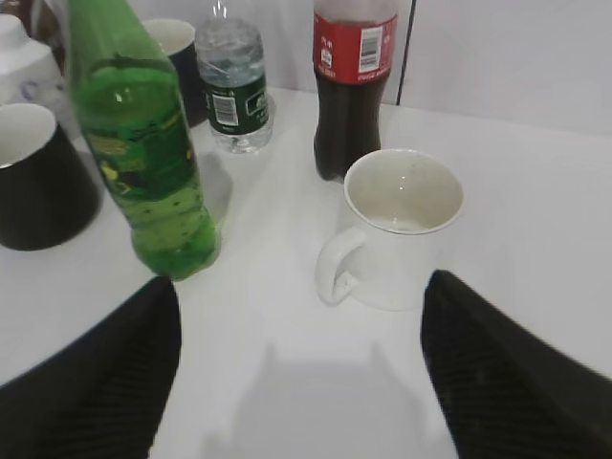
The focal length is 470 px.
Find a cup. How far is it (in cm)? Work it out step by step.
Location: (403, 195)
Opposite edges: (366, 304), (417, 152)
Size in pixels = √((417 - 366)² + (304 - 152)²) = 160 px
True size ≈ 10.7 cm
Distance = focal length · true size / size in pixels = 470 · 10.7 / 160 = 31.4 cm
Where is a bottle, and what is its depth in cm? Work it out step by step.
Location: (124, 81)
Opposite edges: (91, 148), (185, 124)
Size in pixels = √((185 - 91)² + (148 - 124)²) = 97 px
True size ≈ 5.1 cm
Distance = focal length · true size / size in pixels = 470 · 5.1 / 97 = 24.7 cm
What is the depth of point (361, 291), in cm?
31.2
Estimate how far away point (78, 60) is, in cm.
22.6
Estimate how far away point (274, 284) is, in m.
0.335
